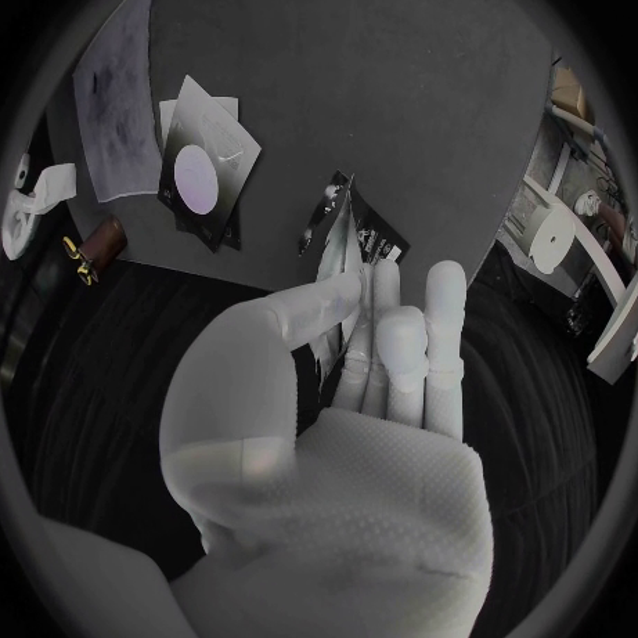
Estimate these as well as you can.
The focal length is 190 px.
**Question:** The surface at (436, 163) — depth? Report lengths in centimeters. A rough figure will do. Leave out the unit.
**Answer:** 15

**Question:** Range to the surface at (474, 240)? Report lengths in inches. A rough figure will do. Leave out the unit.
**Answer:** 7

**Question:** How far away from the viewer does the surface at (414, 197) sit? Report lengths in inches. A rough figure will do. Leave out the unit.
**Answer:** 7

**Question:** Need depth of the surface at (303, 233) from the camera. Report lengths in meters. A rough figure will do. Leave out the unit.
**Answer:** 0.24

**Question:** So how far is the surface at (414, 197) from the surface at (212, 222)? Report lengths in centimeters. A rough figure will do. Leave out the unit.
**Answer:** 27

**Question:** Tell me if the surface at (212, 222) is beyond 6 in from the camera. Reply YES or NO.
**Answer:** YES

